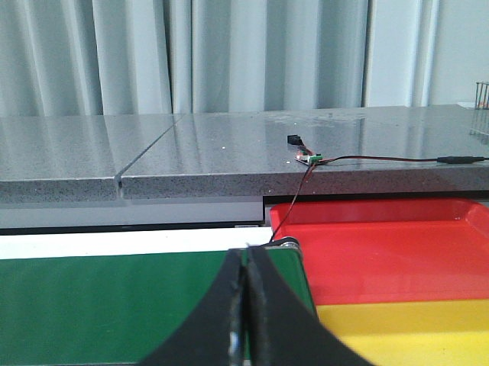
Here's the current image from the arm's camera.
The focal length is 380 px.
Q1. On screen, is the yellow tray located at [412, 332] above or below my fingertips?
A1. below

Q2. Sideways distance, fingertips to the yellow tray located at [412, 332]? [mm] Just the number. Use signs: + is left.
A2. -162

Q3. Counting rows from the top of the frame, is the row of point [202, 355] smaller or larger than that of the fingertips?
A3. larger

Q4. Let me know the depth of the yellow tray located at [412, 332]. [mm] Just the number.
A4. 371

